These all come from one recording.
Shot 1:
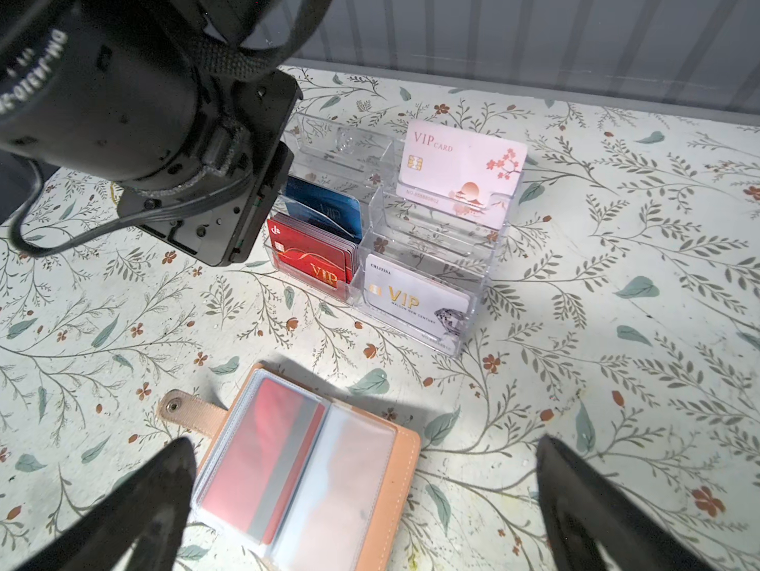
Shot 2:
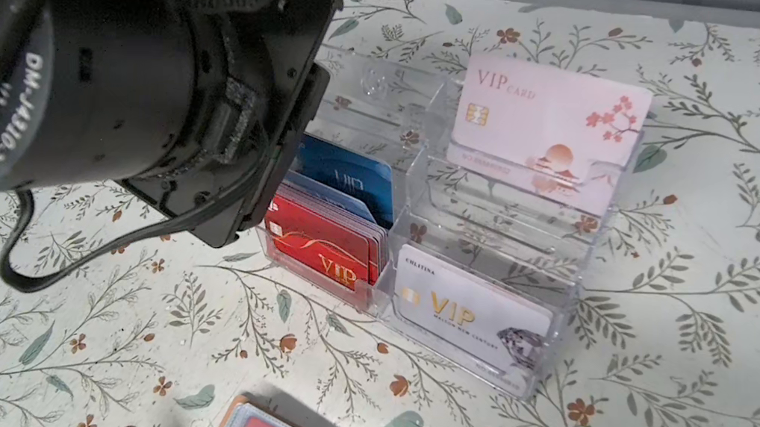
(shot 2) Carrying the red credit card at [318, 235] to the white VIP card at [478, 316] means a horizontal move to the right in the frame.
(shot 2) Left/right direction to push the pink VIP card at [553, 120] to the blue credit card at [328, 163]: left.
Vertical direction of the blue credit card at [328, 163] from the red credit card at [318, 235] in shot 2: up
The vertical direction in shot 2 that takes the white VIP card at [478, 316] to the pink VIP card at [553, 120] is up.
